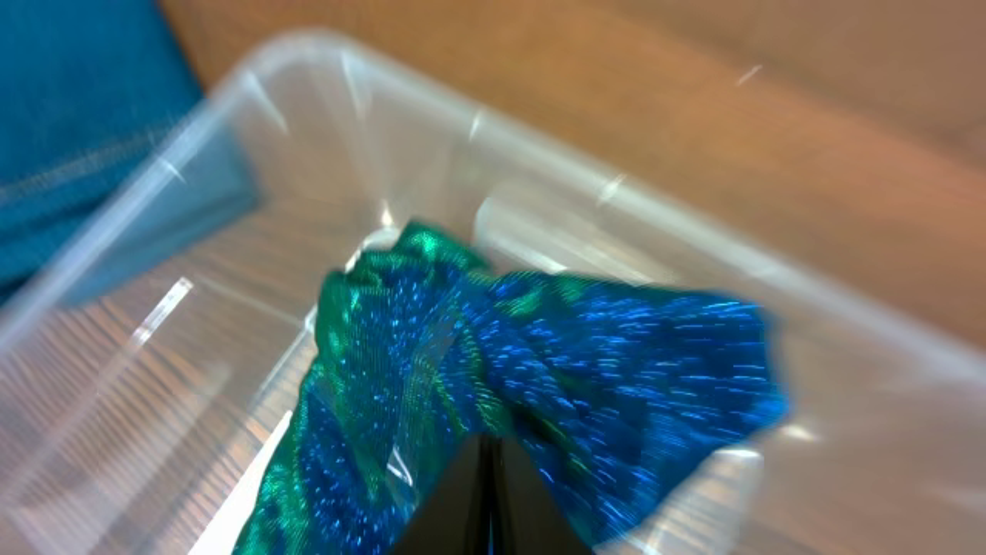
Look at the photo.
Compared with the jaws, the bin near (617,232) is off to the right.
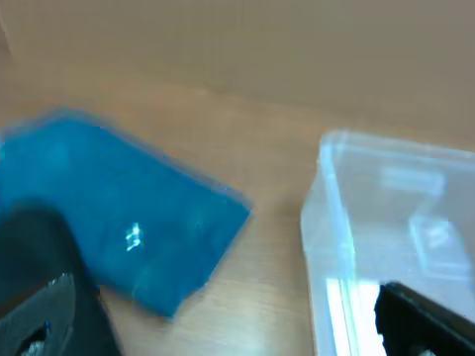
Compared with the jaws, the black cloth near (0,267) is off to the left.
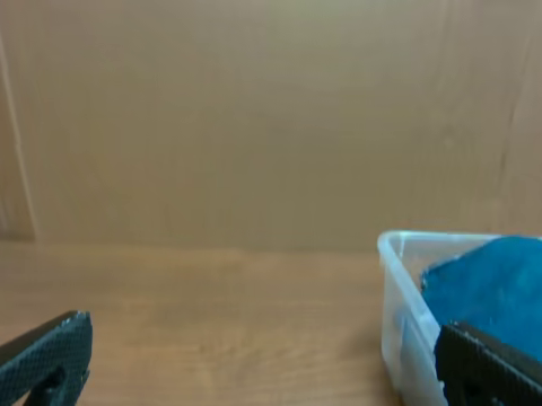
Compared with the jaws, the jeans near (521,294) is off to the right.
